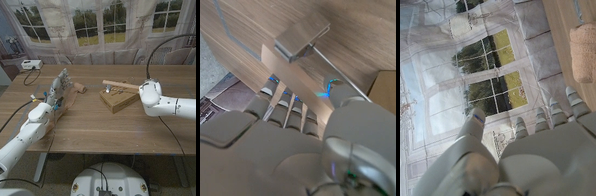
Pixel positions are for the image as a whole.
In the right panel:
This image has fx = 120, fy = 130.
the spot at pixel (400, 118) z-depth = 71.6 cm
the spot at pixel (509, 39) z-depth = 56.0 cm
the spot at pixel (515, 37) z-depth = 55.2 cm
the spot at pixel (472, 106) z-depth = 52.4 cm
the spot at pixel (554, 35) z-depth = 44.0 cm
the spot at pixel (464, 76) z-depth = 56.8 cm
